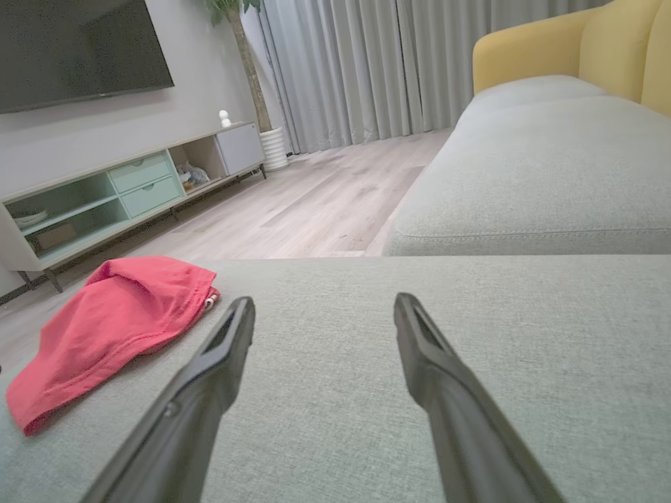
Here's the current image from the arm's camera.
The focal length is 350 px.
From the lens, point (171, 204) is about 227.3 centimetres away.
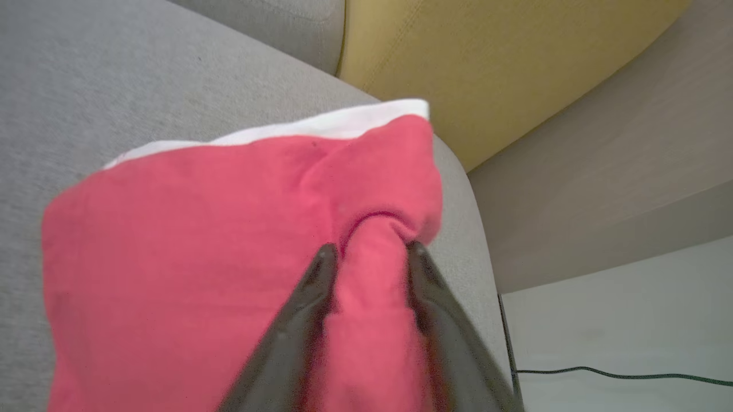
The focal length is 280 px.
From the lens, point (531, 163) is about 47.4 centimetres away.
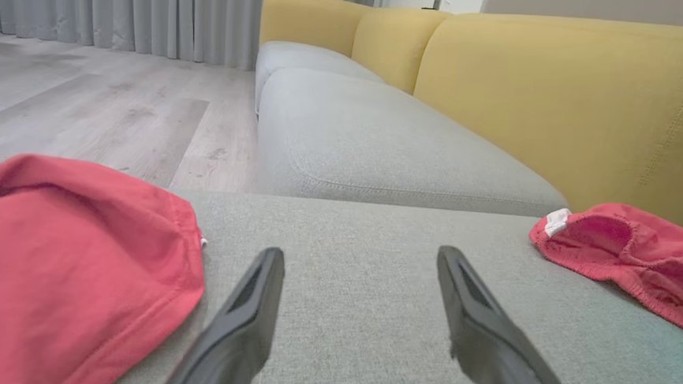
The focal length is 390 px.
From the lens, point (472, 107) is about 119.6 centimetres away.
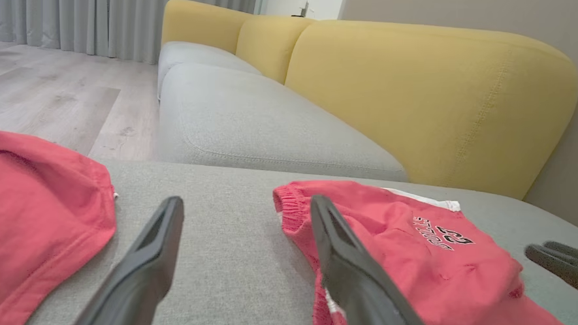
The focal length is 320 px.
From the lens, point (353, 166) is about 73.6 centimetres away.
